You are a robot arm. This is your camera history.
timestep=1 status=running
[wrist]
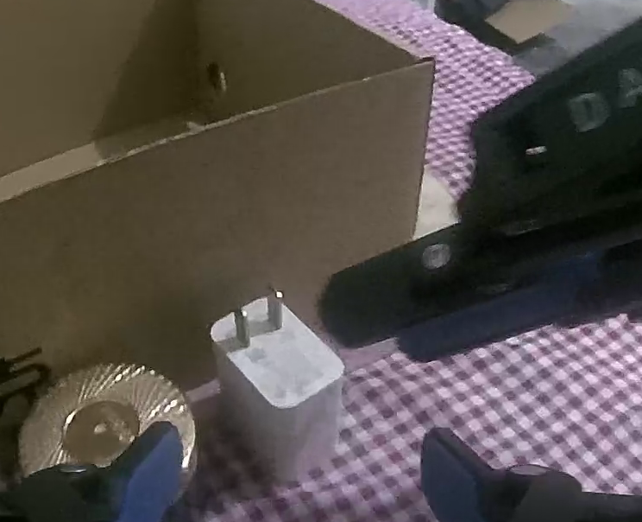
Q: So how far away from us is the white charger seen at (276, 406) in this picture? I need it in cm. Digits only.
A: 17.9
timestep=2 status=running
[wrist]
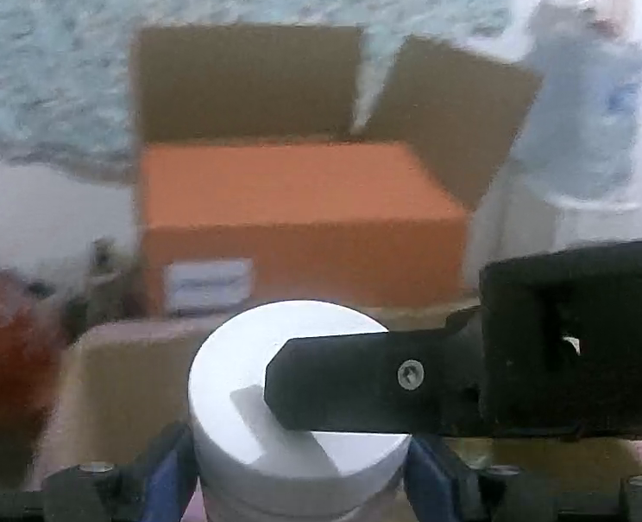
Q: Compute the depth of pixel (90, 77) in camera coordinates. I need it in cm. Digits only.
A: 125.6
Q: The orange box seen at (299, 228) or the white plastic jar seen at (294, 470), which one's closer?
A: white plastic jar
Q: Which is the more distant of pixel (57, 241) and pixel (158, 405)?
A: pixel (57, 241)
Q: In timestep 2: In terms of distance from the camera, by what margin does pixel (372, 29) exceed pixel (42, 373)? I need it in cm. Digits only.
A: 35.5
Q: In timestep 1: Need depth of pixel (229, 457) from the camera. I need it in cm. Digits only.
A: 21.4
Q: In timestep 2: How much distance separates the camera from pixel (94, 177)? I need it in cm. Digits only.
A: 134.6
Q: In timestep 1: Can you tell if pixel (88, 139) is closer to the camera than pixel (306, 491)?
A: No.
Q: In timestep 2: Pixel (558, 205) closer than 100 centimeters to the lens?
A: No.
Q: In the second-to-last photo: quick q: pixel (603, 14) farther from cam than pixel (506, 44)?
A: Yes.
